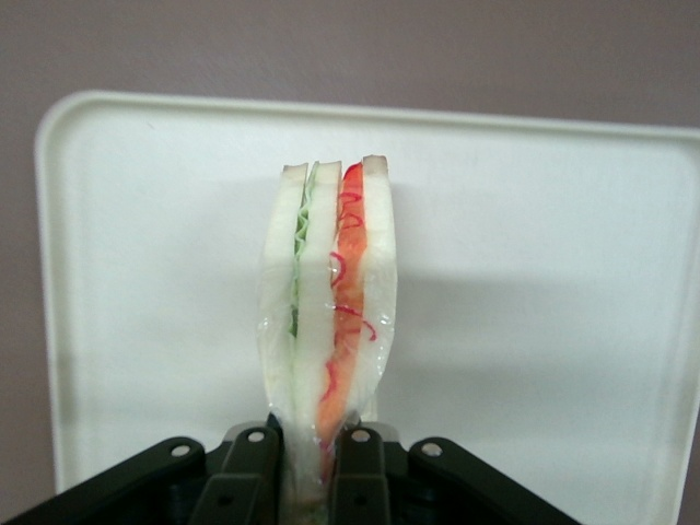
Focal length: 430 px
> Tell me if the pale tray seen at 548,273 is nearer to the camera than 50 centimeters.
Yes.
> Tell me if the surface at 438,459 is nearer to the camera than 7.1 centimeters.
No.
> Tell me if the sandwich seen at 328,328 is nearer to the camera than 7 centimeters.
No.
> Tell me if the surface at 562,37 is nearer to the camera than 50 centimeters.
Yes.
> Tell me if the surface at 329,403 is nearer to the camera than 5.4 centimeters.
No.
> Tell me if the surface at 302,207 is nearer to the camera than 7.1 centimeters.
No.
